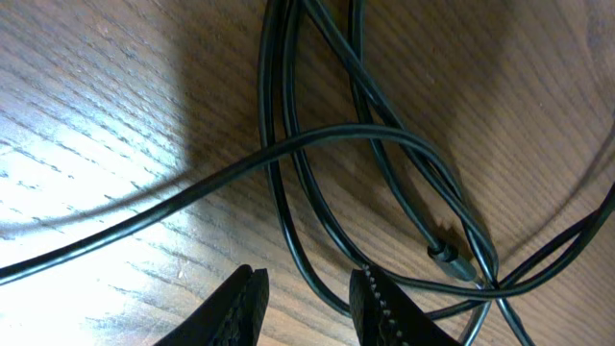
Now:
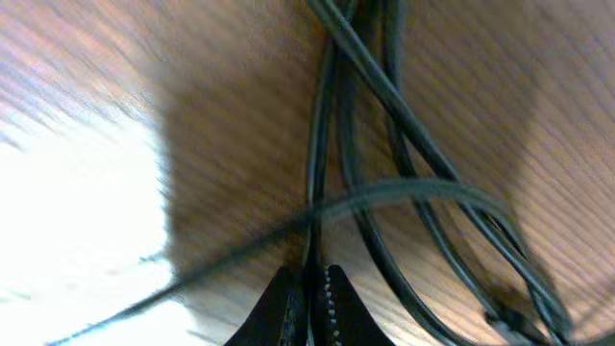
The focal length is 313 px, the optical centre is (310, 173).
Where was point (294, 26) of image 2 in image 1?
out of view
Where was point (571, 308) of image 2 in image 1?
[500, 245]
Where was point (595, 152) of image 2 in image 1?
[529, 114]
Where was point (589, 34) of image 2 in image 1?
[529, 10]
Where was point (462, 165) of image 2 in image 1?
[419, 119]
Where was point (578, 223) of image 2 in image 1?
[513, 175]
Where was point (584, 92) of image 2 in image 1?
[523, 61]
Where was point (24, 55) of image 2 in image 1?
out of view
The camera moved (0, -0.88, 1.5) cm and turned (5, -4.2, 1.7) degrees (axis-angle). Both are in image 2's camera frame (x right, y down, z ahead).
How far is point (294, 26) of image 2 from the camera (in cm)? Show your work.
Match in image 1: out of view, so can't triangulate
Depth ≈ 7.6 cm
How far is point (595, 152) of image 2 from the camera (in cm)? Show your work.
Match in image 1: (529, 114)
Lens distortion: small
Without the rotation = (529, 114) rotated by (-5, 4.2, -1.7) degrees = (560, 132)
Parallax in x = 560 - 595 = -35 px
Pixels from centre = 560 - 310 = 250 px
Depth = (focal length · move right - pixels from centre · move ahead) / parallax = (313 · 0 - 250 · 1.5) / (-35) = (0 - 375) / (-35) = -375 / (-35) = 10.7 cm
